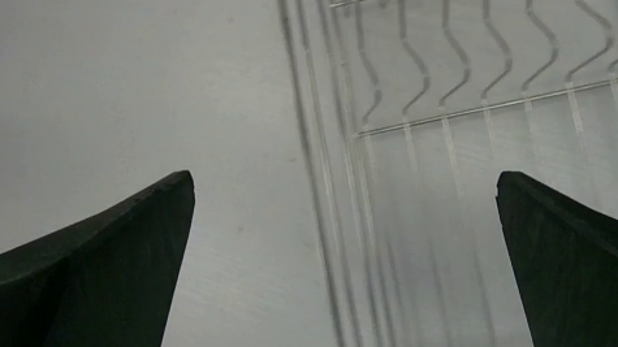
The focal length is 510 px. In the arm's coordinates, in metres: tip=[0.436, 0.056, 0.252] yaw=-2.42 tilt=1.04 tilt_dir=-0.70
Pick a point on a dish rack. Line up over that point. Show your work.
Dish rack: pixel (467, 47)
Where the gripper would land: (427, 191)
Offset right in the image ≈ 0.035 m
Offset up in the image ≈ 0.111 m
Image right, in the arm's axes = (cos(yaw), sin(yaw)) = (cos(-2.42), sin(-2.42)) = (-0.751, -0.661)
Image up, in the arm's axes = (-sin(yaw), cos(yaw)) = (0.661, -0.751)
Move = offset right × image right + offset up × image up = 0.035 × (-0.751, -0.661) + 0.111 × (0.661, -0.751) = (0.047, -0.106) m
Target = tip + move = (0.436, 0.056) + (0.047, -0.106) = (0.483, -0.050) m
Distance to move = √(0.047² + (-0.106)²) = 0.116 m
Lined up to begin with (within 0.02 m)? 0.116 ≥ 0.02, so no
